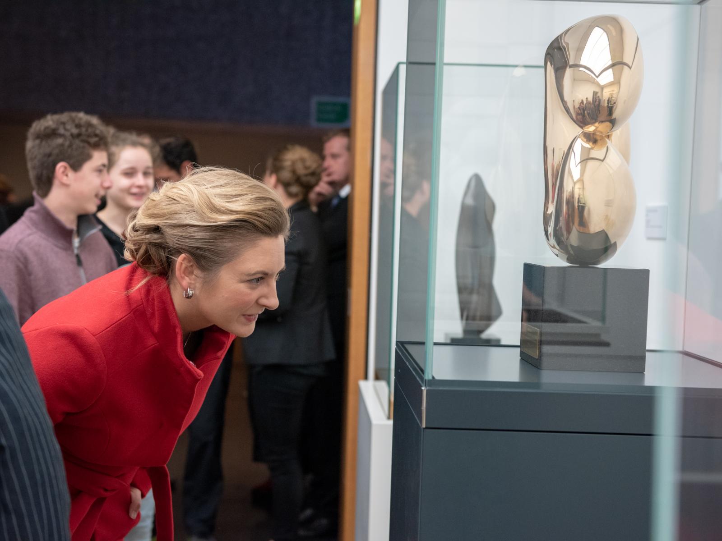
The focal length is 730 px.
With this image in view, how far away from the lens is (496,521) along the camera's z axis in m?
1.05

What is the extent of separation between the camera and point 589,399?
40.8 inches

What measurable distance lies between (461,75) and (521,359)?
1.65 feet

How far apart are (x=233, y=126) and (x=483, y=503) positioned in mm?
3423

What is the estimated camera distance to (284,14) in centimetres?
402

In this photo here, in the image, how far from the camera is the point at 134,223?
1.38 meters

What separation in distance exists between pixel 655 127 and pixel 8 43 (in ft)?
12.4

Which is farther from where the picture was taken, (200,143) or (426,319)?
(200,143)

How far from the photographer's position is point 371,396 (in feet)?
7.94

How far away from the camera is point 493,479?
105 cm

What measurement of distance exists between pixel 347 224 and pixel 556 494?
221 cm

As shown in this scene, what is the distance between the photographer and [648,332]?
3.74 ft

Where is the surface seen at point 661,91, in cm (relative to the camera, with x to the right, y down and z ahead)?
(46, -28, 112)

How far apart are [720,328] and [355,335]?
1804 millimetres

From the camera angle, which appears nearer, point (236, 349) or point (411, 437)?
point (411, 437)

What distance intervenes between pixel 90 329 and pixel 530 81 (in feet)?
2.88

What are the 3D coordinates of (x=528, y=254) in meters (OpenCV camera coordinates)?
(0.29, -0.03, 1.27)

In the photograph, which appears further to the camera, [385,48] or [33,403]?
[385,48]

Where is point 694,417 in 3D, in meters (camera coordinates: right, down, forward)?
(0.48, 0.21, 1.04)

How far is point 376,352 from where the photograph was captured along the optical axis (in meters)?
2.60

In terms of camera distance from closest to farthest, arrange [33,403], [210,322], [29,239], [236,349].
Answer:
[33,403] → [210,322] → [29,239] → [236,349]

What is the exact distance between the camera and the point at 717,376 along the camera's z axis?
1048 millimetres

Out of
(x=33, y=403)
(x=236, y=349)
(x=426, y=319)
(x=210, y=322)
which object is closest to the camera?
(x=33, y=403)
